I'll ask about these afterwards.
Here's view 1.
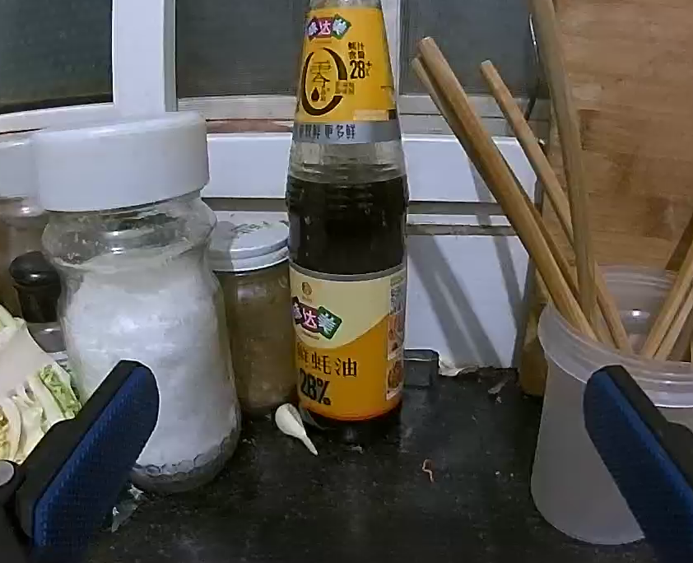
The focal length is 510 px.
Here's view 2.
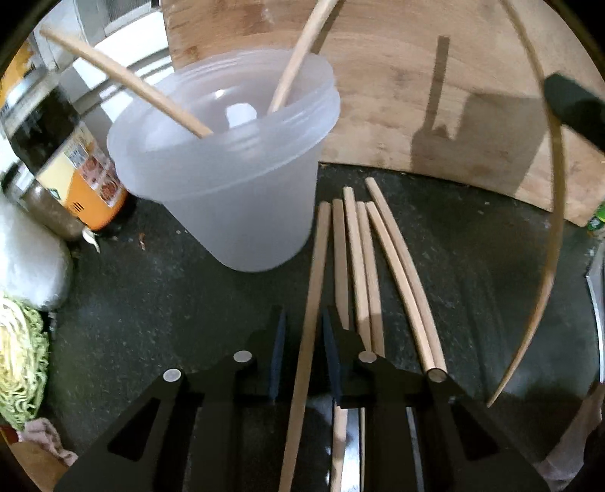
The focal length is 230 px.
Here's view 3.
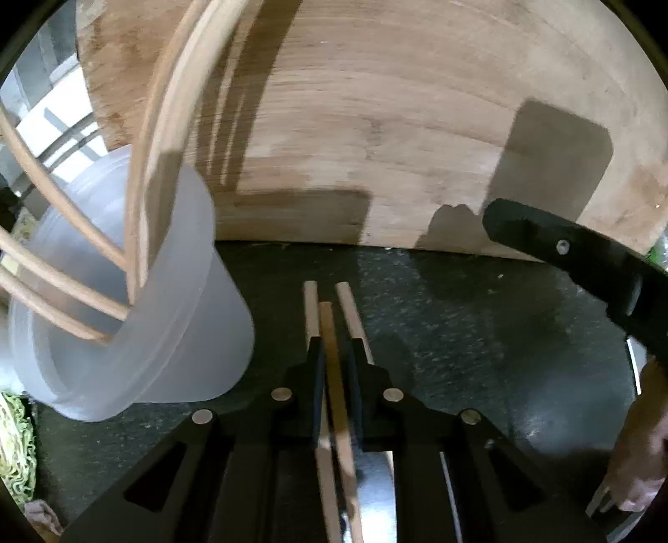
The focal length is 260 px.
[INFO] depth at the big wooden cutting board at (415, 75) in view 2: 106 mm
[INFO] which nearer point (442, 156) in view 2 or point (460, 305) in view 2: point (460, 305) in view 2
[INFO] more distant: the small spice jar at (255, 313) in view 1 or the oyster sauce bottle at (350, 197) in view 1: the small spice jar
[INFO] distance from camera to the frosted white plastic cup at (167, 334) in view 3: 50 mm
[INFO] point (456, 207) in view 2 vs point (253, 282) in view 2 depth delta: 22 mm
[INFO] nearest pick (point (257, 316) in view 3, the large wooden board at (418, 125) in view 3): the large wooden board at (418, 125) in view 3
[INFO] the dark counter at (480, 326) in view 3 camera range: 152 mm
